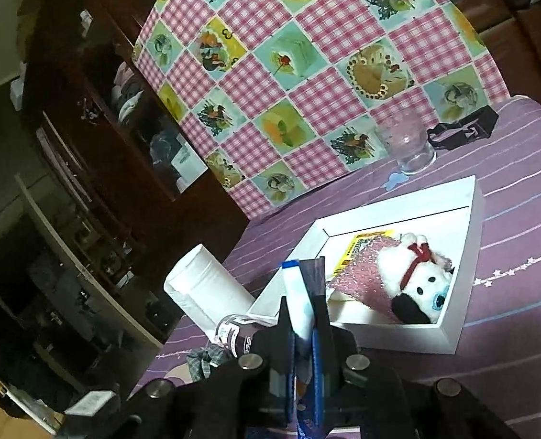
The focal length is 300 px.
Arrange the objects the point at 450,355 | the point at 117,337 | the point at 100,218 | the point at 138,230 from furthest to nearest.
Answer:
1. the point at 117,337
2. the point at 100,218
3. the point at 138,230
4. the point at 450,355

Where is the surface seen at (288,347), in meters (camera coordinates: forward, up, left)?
(0.088, -0.041, -0.005)

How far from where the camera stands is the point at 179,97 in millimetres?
714

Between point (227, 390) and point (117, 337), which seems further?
point (117, 337)

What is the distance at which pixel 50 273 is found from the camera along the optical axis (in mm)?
2715

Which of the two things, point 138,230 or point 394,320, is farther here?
point 138,230

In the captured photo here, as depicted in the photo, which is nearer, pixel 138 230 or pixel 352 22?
pixel 352 22

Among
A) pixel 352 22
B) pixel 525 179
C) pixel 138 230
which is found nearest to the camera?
pixel 525 179

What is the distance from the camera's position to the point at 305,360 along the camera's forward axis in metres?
0.097

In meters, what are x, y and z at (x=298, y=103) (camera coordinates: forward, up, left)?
(0.599, 0.251, -0.057)

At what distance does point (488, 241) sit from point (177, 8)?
28.83 inches

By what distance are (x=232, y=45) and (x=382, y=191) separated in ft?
1.431

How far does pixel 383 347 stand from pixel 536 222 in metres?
0.190

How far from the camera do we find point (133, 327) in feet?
6.781

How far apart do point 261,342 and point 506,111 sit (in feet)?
1.849

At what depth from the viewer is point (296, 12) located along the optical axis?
1.483 ft

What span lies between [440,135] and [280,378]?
54.4 cm

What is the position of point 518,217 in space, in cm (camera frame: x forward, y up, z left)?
(21.5, 0.5, -24.4)

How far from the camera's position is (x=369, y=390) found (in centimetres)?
6.4

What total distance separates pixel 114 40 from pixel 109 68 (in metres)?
0.286

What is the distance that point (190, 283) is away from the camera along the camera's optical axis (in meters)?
0.369

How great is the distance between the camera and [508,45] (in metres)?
0.351

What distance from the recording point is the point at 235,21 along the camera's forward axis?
20.04 inches
